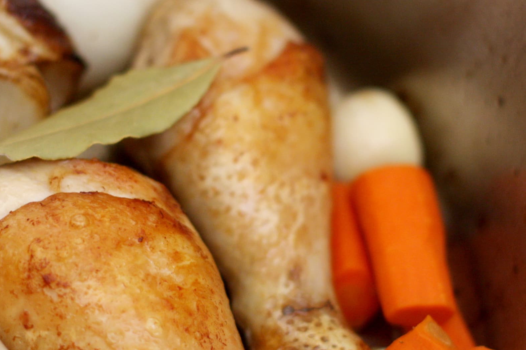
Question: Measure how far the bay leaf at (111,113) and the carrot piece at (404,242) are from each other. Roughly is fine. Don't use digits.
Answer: Three inches.

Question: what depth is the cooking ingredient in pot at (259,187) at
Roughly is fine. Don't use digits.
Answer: Nine inches.

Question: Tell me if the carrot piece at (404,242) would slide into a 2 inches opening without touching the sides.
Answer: Yes.

